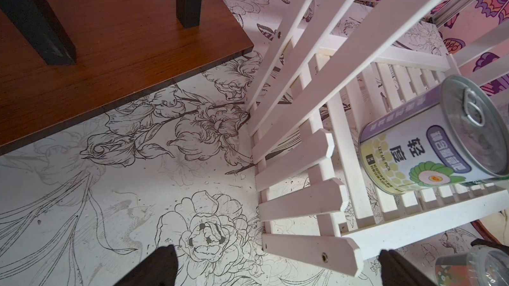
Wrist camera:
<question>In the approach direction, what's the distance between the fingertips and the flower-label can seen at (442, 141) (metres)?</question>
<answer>0.067 metres</answer>
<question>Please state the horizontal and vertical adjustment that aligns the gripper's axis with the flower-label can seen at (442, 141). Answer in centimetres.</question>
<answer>Right by 11.1 centimetres, up by 2.1 centimetres</answer>
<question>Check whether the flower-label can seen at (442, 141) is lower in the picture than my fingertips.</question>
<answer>No</answer>
